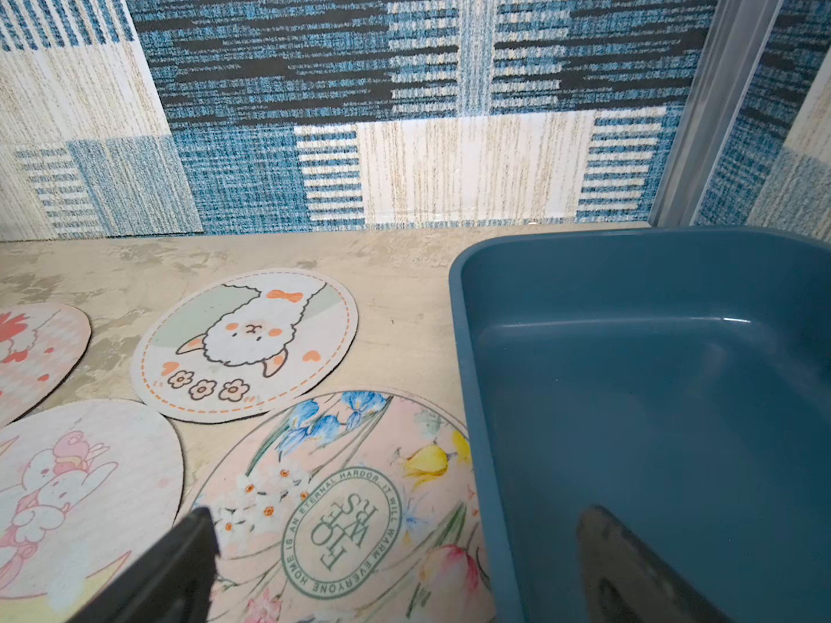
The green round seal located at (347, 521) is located 13 centimetres from the end effector's fingertips.
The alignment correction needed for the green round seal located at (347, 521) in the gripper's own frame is 3 centimetres to the left and 10 centimetres down.
